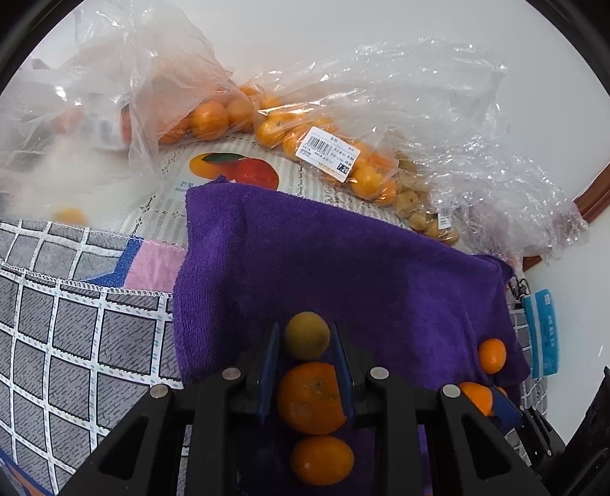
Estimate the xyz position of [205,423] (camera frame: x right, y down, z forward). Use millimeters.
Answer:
(-28, 48, 49)

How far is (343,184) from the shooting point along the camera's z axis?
23.3cm

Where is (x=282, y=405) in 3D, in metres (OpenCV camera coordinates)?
(-0.012, 0.079, 0.102)

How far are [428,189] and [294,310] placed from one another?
8.08 inches

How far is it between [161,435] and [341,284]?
5.94 inches

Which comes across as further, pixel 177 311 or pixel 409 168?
pixel 409 168

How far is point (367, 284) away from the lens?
0.19 m

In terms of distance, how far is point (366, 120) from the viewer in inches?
8.70

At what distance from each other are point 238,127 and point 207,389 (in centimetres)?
24.0

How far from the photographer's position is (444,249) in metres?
0.21

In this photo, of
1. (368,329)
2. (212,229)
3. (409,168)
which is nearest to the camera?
(212,229)

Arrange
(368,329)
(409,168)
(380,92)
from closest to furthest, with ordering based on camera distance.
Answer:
1. (368,329)
2. (380,92)
3. (409,168)

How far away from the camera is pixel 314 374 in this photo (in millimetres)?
110

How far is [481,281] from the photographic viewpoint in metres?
0.24

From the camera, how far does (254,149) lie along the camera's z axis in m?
0.23

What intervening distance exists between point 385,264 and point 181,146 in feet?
0.71

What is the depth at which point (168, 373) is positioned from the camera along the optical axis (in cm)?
10.2

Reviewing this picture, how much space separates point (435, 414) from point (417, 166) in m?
0.27

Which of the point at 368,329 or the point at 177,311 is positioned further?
the point at 368,329

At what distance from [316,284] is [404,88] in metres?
0.22

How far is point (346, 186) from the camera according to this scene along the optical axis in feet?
0.77

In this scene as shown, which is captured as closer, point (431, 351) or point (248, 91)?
point (431, 351)

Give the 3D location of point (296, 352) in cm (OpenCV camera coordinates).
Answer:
(-0.4, 5.5, 11.9)
